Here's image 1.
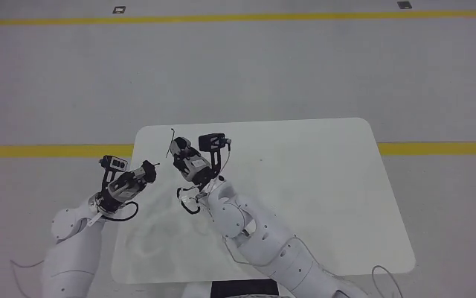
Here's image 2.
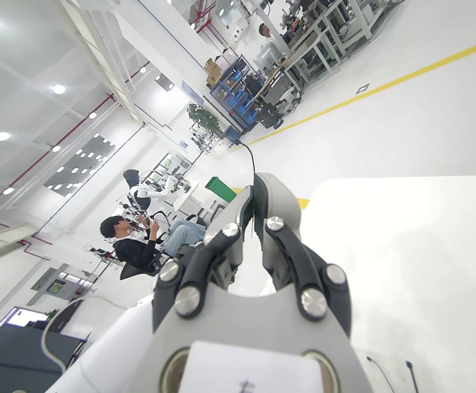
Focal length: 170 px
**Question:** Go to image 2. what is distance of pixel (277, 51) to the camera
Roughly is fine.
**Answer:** 12 feet.

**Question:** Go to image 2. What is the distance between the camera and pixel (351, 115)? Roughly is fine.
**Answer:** 6 feet.

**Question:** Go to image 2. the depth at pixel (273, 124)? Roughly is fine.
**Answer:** 12 feet.

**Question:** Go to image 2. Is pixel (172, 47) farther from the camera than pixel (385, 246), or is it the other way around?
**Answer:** Pixel (172, 47).

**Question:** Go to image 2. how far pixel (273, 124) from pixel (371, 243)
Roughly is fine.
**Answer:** 12 feet.

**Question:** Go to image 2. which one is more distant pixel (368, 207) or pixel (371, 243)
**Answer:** Pixel (368, 207).

